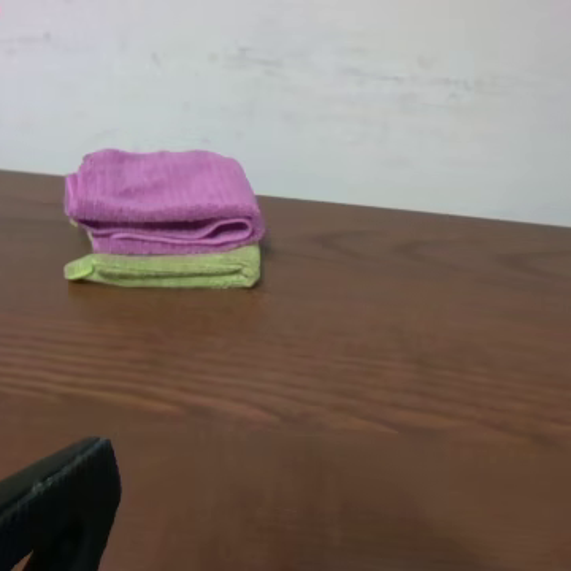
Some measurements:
axial distance tip to the lime-green cloth at pixel column 208, row 270 ... 32.7 cm
the purple cloth at pixel column 162, row 203 distance to camera ... 42.9 cm
left/right shift for the lime-green cloth at pixel column 208, row 270 ... 12.1 cm to the left
the purple cloth at pixel column 162, row 203 lateral side ... left
